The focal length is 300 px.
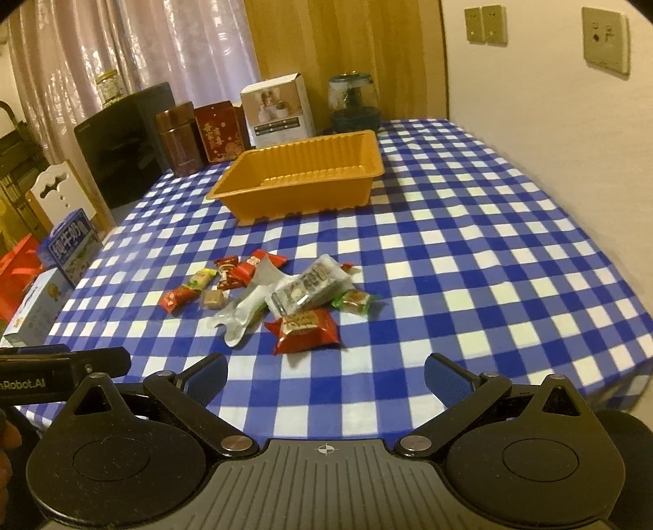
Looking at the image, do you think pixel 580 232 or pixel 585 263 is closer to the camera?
pixel 585 263

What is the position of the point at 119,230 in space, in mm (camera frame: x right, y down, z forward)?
(-460, -117, 561)

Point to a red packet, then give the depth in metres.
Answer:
(306, 330), 0.265 metres

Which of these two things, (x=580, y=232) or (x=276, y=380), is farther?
(x=580, y=232)

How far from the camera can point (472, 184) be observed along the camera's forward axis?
460mm

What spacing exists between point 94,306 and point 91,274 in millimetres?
121

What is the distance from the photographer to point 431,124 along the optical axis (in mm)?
718

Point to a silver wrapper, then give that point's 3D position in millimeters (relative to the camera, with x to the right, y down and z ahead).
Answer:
(244, 311), at (-84, 30, 310)

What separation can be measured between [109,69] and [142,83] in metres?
0.265

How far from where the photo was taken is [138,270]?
436 millimetres

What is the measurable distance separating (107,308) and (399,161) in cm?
58.0

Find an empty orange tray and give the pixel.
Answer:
[301,179]

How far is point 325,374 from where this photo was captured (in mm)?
259

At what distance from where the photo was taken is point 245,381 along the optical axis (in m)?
0.265

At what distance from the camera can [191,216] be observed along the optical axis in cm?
53.7

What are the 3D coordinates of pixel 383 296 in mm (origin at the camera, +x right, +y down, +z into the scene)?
(60, 15, 315)

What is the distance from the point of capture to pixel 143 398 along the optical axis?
2.84 inches

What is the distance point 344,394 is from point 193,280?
0.248 meters

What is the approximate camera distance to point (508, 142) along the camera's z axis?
0.496 m

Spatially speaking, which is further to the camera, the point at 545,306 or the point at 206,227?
the point at 206,227
